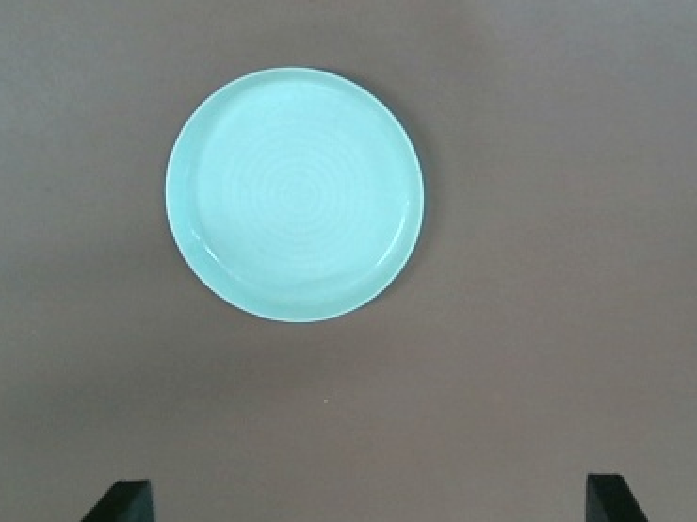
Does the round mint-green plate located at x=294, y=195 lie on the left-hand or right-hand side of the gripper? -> left
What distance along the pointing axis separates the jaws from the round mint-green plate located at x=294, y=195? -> 37.7 cm
